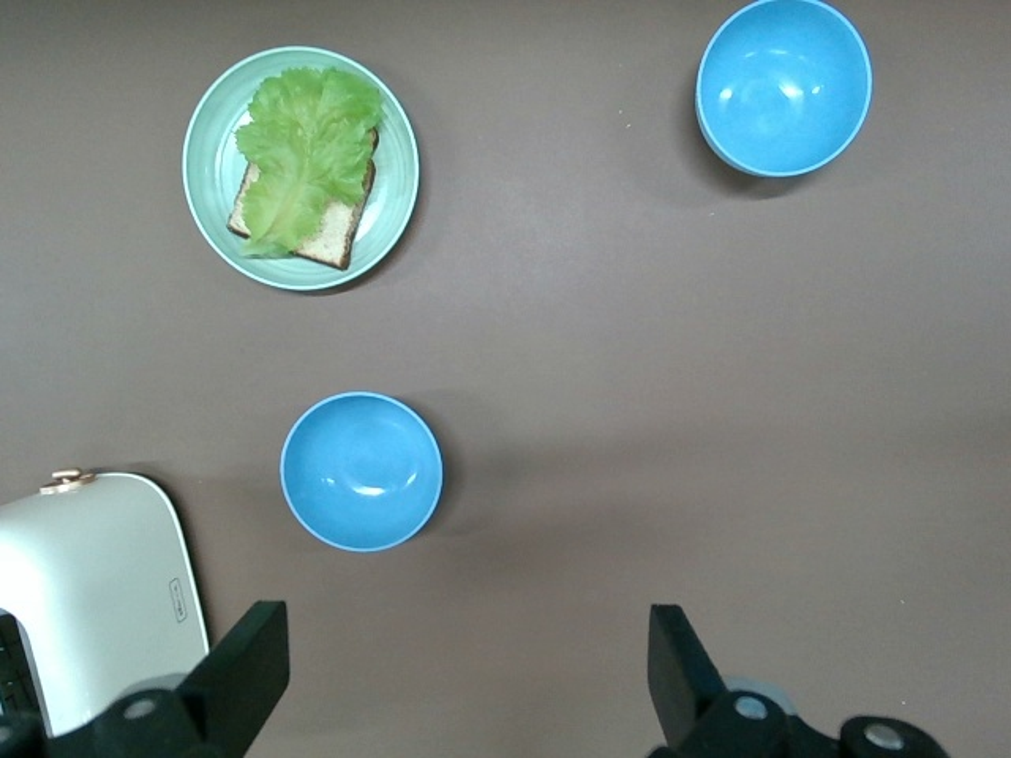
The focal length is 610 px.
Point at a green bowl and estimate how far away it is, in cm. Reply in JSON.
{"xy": [212, 158], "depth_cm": 52.5}
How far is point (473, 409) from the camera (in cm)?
55.2
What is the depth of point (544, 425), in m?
0.55
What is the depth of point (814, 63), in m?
0.50
